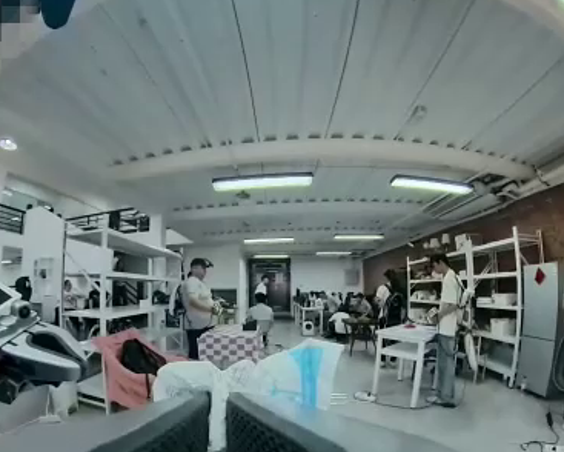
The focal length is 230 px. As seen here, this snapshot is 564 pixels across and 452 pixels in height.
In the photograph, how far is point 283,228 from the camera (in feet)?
27.123

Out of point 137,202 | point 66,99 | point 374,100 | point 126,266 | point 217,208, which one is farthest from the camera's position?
point 126,266

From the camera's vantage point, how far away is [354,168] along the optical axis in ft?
16.260

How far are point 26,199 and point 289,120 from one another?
1277.4 cm

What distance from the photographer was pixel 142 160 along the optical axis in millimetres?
3733

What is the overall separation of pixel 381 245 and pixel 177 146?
25.486ft

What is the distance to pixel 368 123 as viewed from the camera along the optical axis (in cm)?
358.1

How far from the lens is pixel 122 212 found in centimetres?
1002.4

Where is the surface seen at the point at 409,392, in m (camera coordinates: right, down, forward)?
(2.463, 2.731, 3.412)

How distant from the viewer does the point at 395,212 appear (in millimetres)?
7031

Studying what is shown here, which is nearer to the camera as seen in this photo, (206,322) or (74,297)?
(206,322)

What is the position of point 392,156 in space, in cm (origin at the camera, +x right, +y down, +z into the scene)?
(181.4, -116.4, 389.4)

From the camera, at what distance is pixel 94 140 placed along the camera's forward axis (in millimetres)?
2960

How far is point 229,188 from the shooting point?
404.4cm

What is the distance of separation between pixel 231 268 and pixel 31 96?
754.8cm

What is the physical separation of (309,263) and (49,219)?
37.364 ft

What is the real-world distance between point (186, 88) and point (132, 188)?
9.476 ft

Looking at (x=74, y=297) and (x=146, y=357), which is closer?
(x=146, y=357)

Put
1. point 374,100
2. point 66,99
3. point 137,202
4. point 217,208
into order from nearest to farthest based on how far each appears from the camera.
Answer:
point 66,99 → point 374,100 → point 137,202 → point 217,208

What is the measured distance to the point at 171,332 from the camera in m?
4.275

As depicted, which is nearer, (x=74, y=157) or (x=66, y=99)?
(x=66, y=99)

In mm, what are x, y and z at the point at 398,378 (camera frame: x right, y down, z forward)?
(2552, 2878, 4046)

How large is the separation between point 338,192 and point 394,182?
213.6 cm
